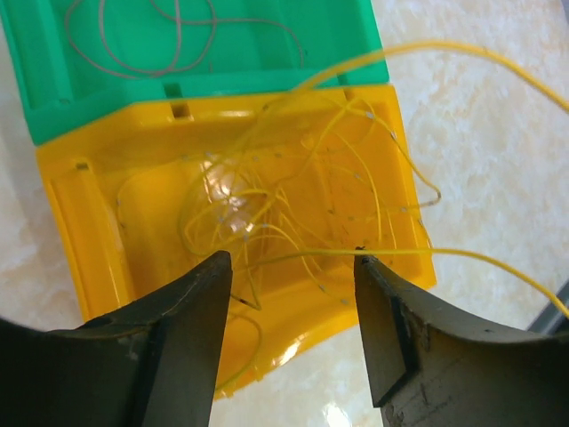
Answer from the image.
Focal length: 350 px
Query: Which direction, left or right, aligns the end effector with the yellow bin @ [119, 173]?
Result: Left.
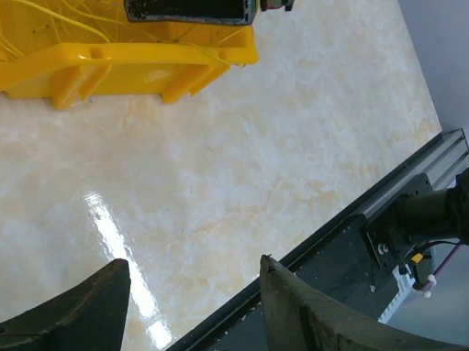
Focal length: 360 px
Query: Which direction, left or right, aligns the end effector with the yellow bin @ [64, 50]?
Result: Left.
